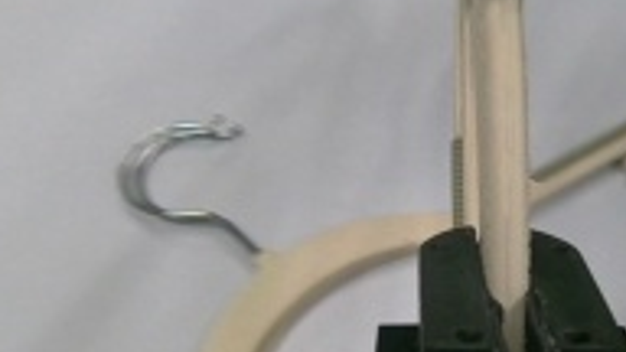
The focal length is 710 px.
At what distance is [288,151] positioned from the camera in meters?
0.30

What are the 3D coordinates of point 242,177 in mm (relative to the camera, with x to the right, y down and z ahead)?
(-27, 1, 297)

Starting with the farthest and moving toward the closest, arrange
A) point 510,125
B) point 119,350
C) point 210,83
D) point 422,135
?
point 210,83 > point 422,135 > point 119,350 > point 510,125

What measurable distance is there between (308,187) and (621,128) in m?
0.14

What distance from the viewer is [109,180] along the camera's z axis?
297 millimetres

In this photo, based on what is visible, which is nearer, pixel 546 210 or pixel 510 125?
pixel 510 125

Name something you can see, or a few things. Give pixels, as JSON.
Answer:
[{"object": "cream hanger", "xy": [497, 102]}]

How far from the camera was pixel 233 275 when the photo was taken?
10.47 inches

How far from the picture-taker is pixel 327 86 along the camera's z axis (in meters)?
0.33

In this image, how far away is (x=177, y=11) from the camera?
1.200ft

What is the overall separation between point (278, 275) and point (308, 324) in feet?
0.07

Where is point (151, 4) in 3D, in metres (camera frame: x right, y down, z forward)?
(-0.076, -0.082, 0.369)

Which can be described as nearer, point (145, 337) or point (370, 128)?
point (145, 337)

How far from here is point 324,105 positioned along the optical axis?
32.3 centimetres

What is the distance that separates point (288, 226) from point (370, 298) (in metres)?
0.04

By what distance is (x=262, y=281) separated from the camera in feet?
0.86

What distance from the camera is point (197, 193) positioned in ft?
0.96

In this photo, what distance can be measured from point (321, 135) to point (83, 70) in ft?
0.37
